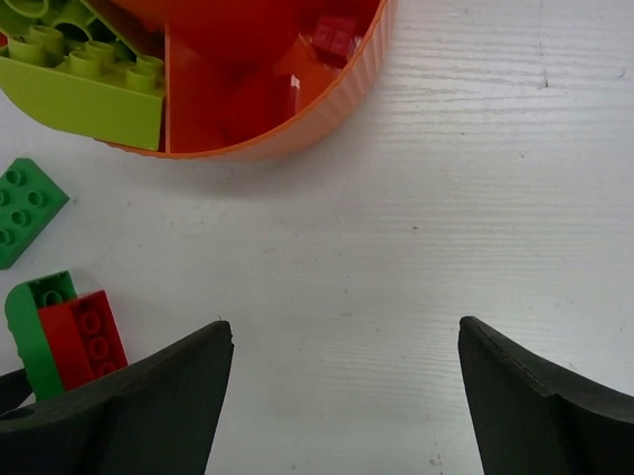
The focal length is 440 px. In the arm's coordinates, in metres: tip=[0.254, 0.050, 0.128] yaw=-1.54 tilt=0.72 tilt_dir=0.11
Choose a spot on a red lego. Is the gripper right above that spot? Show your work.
Red lego: pixel (81, 330)
Where the gripper would land: (364, 275)
Error right in the picture ≈ -0.160 m
Error up in the picture ≈ -0.027 m
Picture right, in the arm's axes = (cos(yaw), sin(yaw)) = (cos(-1.54), sin(-1.54)) = (0.031, -1.000)
Picture up, in the arm's axes = (-sin(yaw), cos(yaw)) = (1.000, 0.031)
Move = error right * picture right + error up * picture up = -0.160 * (0.031, -1.000) + (-0.027) * (1.000, 0.031) = (-0.032, 0.159) m
Goal = tip + move = (0.254, 0.050) + (-0.032, 0.159) = (0.222, 0.209) m
Length of the move = sqrt((-0.032)^2 + 0.159^2) = 0.162 m
Lined up (within 0.02 m)? 0.162 >= 0.02, so no
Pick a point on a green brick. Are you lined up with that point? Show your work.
Green brick: pixel (53, 290)
Where the gripper would land: (364, 275)
Error right in the picture ≈ -0.179 m
Error up in the picture ≈ -0.005 m
Picture right, in the arm's axes = (cos(yaw), sin(yaw)) = (cos(-1.54), sin(-1.54)) = (0.031, -1.000)
Picture up, in the arm's axes = (-sin(yaw), cos(yaw)) = (1.000, 0.031)
Move = error right * picture right + error up * picture up = -0.179 * (0.031, -1.000) + (-0.005) * (1.000, 0.031) = (-0.011, 0.179) m
Goal = tip + move = (0.254, 0.050) + (-0.011, 0.179) = (0.243, 0.229) m
Length of the move = sqrt((-0.011)^2 + 0.179^2) = 0.179 m
Lined up (within 0.02 m)? 0.179 >= 0.02, so no
